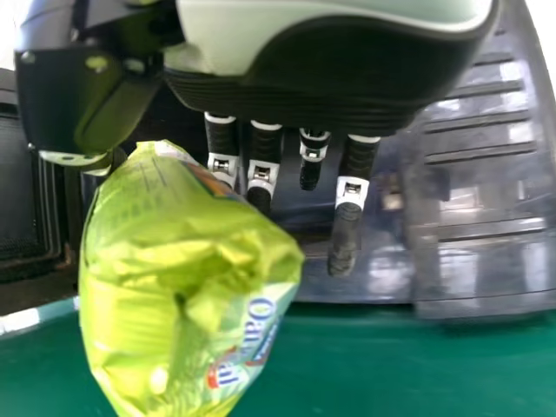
Along the optical axis, the spot at [366, 264] is offset behind the spot at [537, 175] by 60 mm.
The spot at [519, 260] sits 147 mm from the camera.
From the spot at [465, 250] to the spot at [454, 187] it is 37 mm.
The z-distance from the camera to the spot at [500, 380] is 111 mm.
For the spot at [454, 187] versus the spot at [29, 226], closer to the camera is the spot at [454, 187].
Straight-line distance, the spot at [500, 380] to the spot at [537, 175]: 112 mm.
The range from the camera to the spot at [465, 250] is 164 mm.
As the crow flies, the spot at [519, 260] to the spot at [366, 264] is 98 mm.
